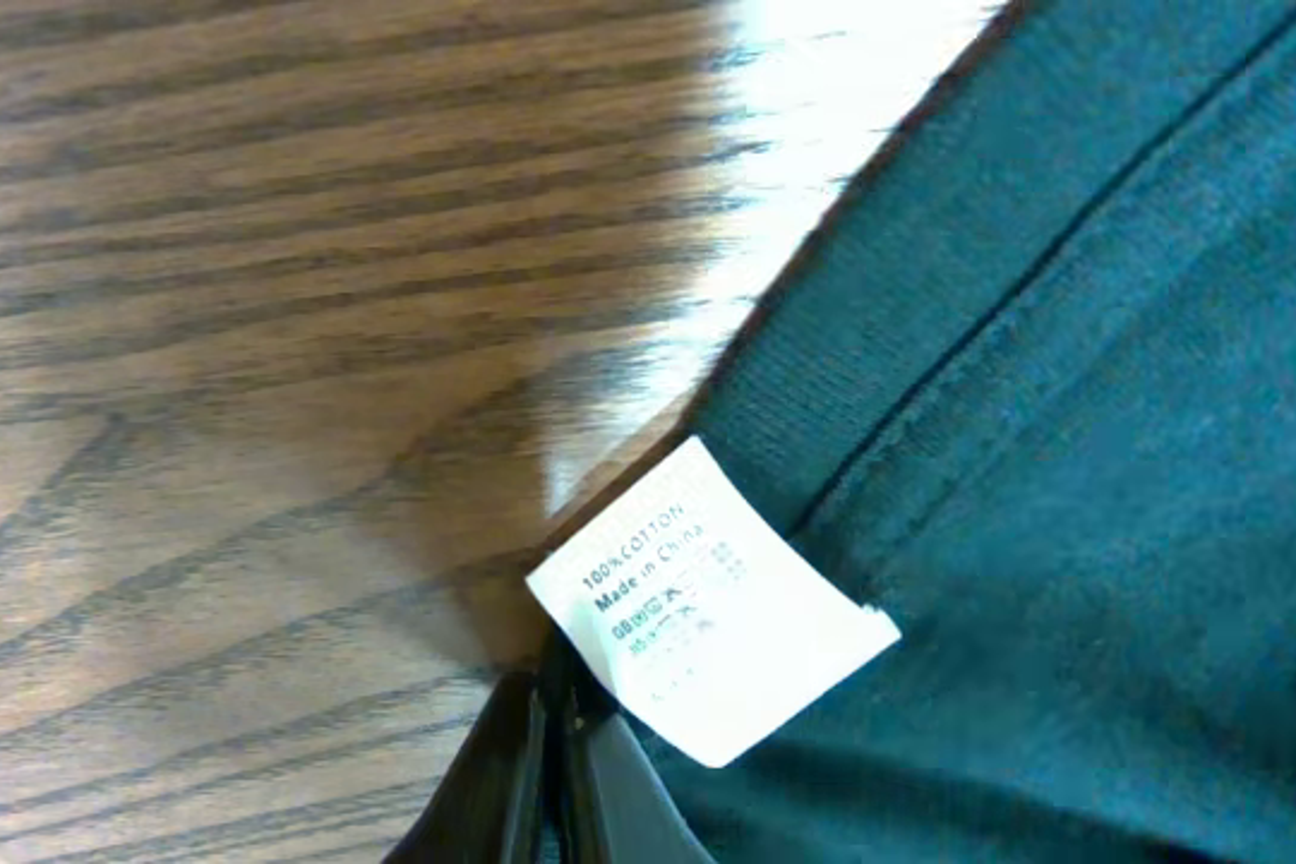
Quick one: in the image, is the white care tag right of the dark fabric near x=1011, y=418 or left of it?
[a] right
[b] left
b

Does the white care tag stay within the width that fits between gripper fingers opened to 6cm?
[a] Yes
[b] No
a

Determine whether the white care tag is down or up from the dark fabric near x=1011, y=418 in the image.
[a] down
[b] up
a

